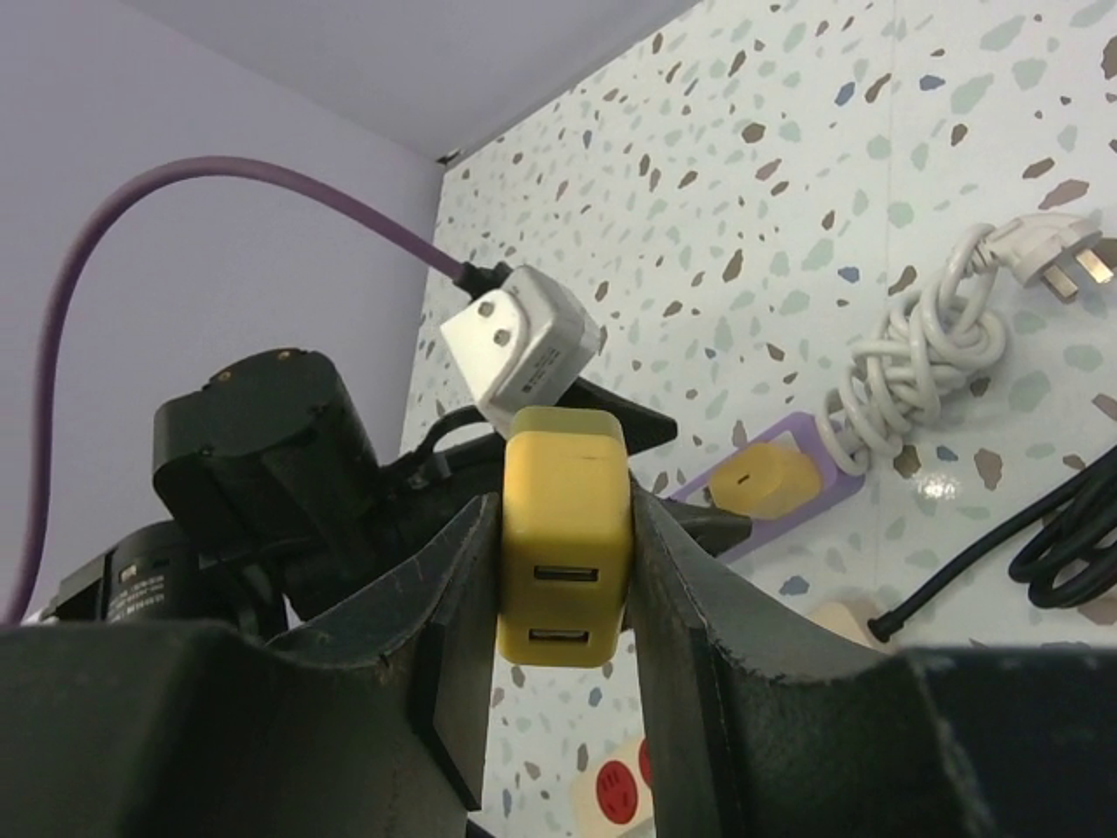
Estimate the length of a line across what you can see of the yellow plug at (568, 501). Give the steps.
True span ~ 5.6 cm
Opposite edges: (561, 665), (573, 409)
Apparent span = sqrt((573 - 561)**2 + (665 - 409)**2) = 256 px
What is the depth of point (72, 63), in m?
0.69
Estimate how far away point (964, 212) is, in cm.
36.9
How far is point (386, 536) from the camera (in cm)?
28.0
